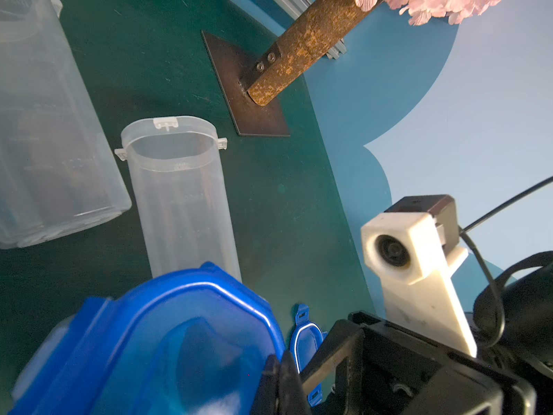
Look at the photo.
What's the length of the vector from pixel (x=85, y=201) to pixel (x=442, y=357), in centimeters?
20.2
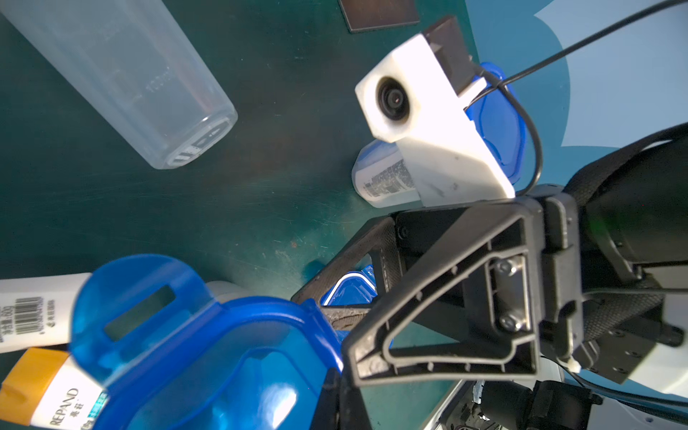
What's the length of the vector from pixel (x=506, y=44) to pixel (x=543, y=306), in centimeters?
51.5
